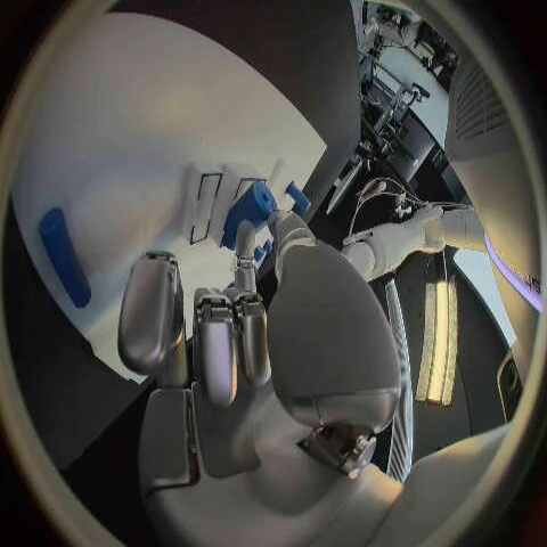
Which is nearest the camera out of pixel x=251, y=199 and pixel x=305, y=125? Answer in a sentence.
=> Of pixel x=251, y=199 and pixel x=305, y=125, the shallower in depth is pixel x=251, y=199.
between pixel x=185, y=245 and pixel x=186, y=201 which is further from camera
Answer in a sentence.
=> Of pixel x=185, y=245 and pixel x=186, y=201, the more remote from the camera is pixel x=185, y=245.
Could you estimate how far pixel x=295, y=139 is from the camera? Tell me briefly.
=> Judging by eye, pixel x=295, y=139 is 0.17 meters from the camera.
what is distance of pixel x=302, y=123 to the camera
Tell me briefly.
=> The distance from the camera to pixel x=302, y=123 is 0.15 meters.
